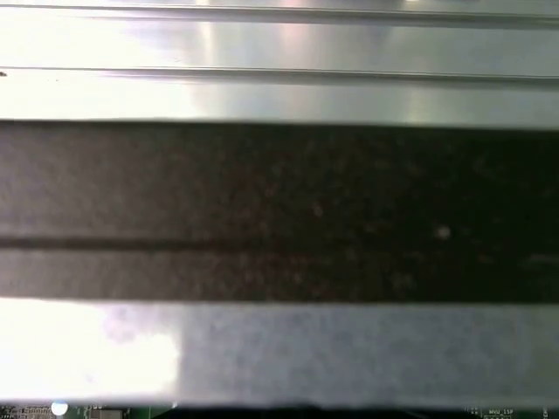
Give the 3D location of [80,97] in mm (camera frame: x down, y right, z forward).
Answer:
(-73, -123, 212)

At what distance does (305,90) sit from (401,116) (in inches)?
2.43

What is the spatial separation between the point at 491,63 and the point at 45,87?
0.278 meters

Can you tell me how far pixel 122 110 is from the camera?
213mm

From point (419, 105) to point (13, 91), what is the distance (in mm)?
252

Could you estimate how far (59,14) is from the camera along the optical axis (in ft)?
0.697

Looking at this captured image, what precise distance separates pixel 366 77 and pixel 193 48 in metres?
0.109

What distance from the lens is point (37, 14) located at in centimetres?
21.2

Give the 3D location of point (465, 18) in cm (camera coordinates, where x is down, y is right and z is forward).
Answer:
(-12.3, 11.7, 21.4)

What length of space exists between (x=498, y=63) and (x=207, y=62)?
0.182 m

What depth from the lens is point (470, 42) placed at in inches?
8.43

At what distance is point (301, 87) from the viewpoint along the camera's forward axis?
0.214 meters

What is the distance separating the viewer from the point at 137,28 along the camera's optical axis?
21.3 cm

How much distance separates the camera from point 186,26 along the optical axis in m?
0.213

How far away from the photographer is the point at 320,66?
0.213 m

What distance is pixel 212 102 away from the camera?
0.213 m

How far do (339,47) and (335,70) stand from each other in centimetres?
1.5

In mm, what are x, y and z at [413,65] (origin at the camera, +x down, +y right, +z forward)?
(-93, 83, 213)
